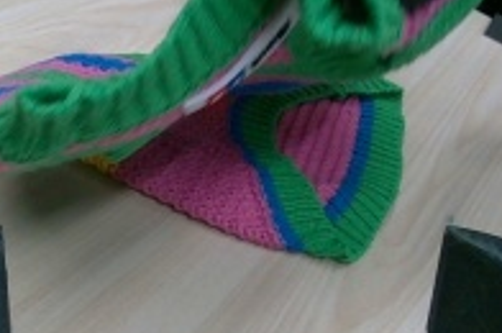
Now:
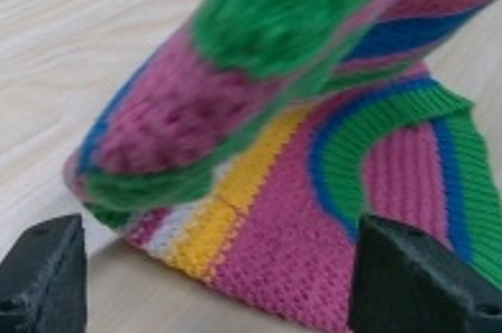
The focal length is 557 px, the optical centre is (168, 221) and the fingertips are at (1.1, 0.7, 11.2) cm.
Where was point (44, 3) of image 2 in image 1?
out of view
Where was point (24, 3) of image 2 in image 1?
out of view
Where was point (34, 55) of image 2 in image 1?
[25, 24]
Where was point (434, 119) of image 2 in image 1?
[361, 96]
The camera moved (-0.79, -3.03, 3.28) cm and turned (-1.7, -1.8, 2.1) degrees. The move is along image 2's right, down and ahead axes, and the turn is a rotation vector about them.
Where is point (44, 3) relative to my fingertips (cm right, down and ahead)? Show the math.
Same point in image 1: out of view, so can't triangulate
Depth by eye ≈ 25.9 cm
Right of the camera = (x - centre x) * depth / focal length = (44 - 168) * 25.9 / 557 = -5.8 cm
Down from the camera = (y - centre y) * depth / focal length = (3 - 221) * 25.9 / 557 = -10.1 cm
Offset = (right, down, depth) - fingertips = (-5.8, -10.1, 25.9) - (1.1, 0.7, 11.2) = (-6.9, -10.8, 14.7) cm
Would closing now pinch that exact spot? no
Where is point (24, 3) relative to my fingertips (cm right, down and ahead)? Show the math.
Same point in image 1: out of view, so can't triangulate
Depth by eye ≈ 25.6 cm
Right of the camera = (x - centre x) * depth / focal length = (24 - 168) * 25.6 / 557 = -6.6 cm
Down from the camera = (y - centre y) * depth / focal length = (3 - 221) * 25.6 / 557 = -10.0 cm
Offset = (right, down, depth) - fingertips = (-6.6, -10.0, 25.6) - (1.1, 0.7, 11.2) = (-7.7, -10.7, 14.4) cm
Would closing now pinch that exact spot? no
